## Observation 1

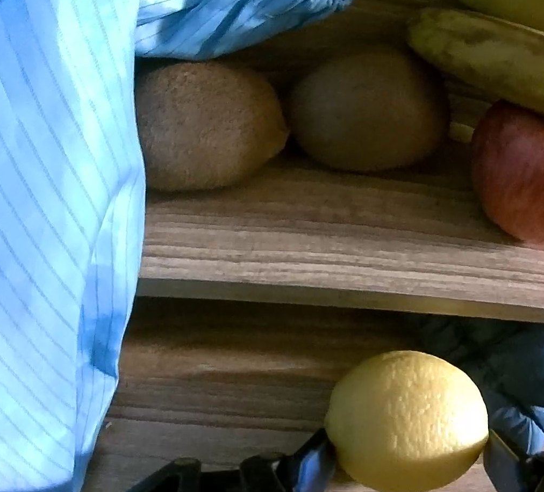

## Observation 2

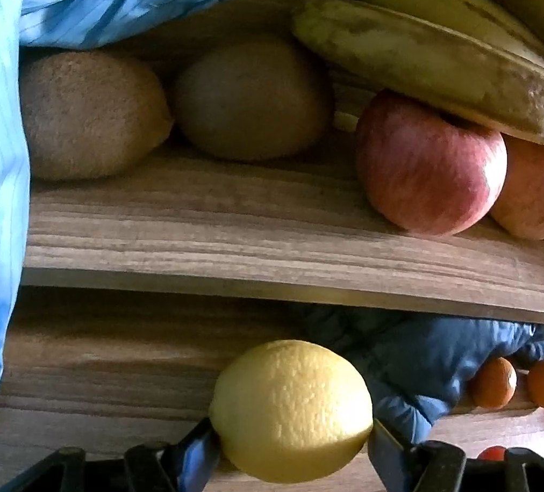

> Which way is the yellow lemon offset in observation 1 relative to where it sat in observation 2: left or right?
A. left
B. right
B
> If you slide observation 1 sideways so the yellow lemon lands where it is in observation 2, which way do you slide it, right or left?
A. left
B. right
A
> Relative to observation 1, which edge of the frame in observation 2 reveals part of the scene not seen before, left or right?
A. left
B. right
B
